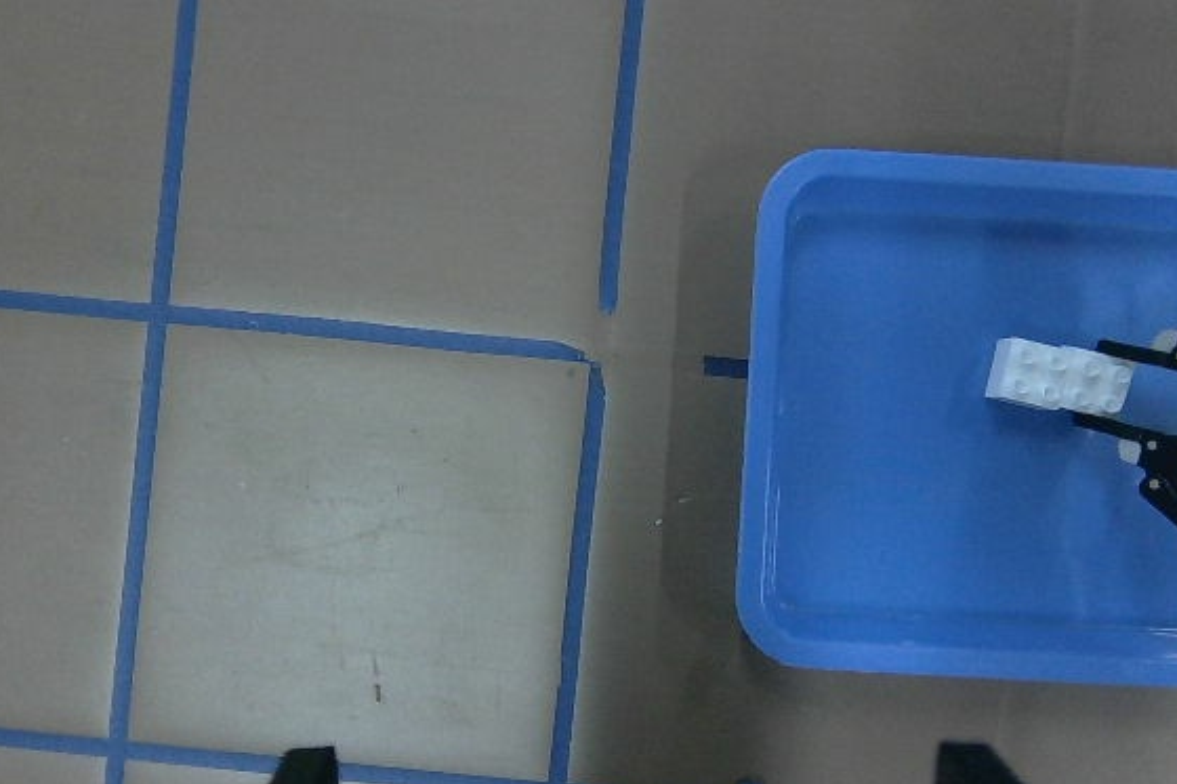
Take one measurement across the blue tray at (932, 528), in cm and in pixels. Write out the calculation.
Real size ≈ 26.1 cm
Edge pixels: (983, 676), (1010, 162)
Apparent size = √((1010 - 983)² + (676 - 162)²) = 515 px
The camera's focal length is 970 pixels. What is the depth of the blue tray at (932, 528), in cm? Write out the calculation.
Distance from the camera = focal length · real size / apparent size = 970 · 26.1 / 515 = 49.2 cm
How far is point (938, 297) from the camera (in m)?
0.524
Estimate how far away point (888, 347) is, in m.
0.524
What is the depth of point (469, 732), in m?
0.526
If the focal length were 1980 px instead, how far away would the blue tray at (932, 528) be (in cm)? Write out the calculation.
Distance from the camera = focal length · real size / apparent size = 1980 · 26.1 / 515 = 100.3 cm
